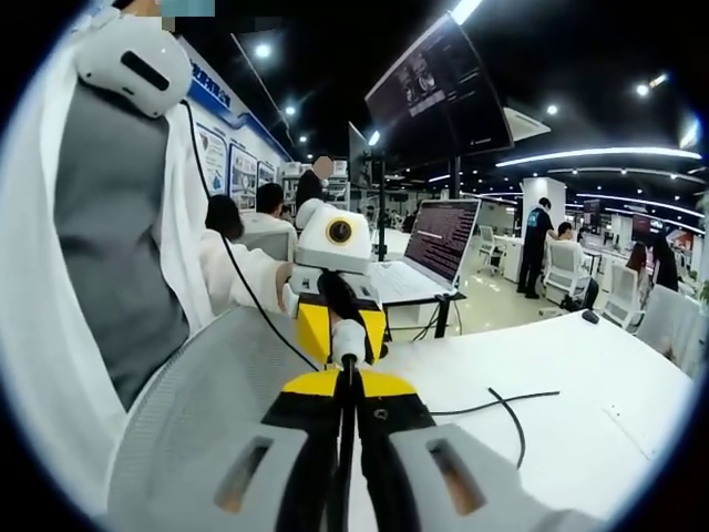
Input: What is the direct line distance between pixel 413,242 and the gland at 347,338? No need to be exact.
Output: About 29 inches.
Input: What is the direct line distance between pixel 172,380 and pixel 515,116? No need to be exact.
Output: About 143 inches.
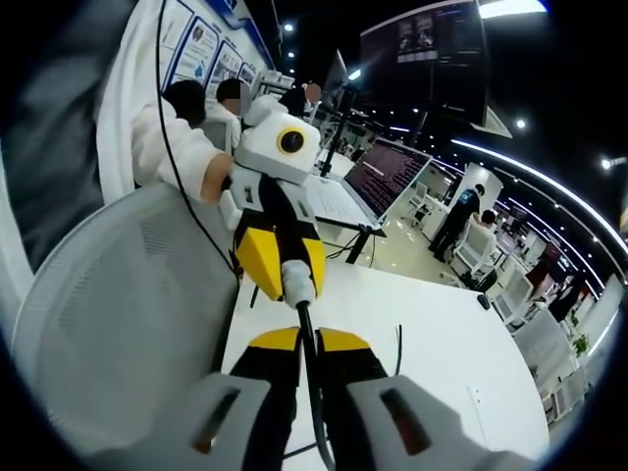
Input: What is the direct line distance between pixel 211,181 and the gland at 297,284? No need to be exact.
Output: About 7 inches.
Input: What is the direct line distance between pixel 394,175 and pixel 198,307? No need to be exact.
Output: About 23 inches.
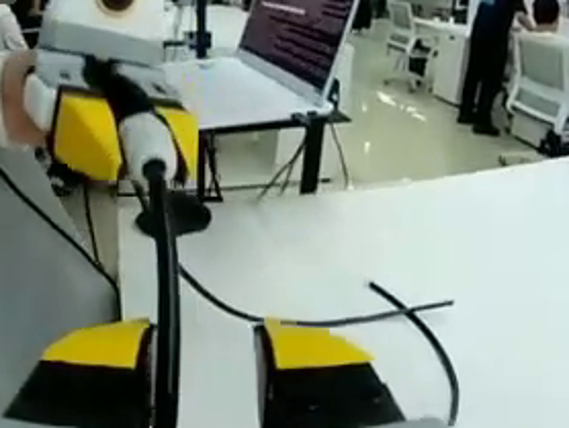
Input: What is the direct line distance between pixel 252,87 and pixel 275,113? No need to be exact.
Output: About 5 inches.
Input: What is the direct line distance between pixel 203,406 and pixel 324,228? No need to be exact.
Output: About 13 inches.
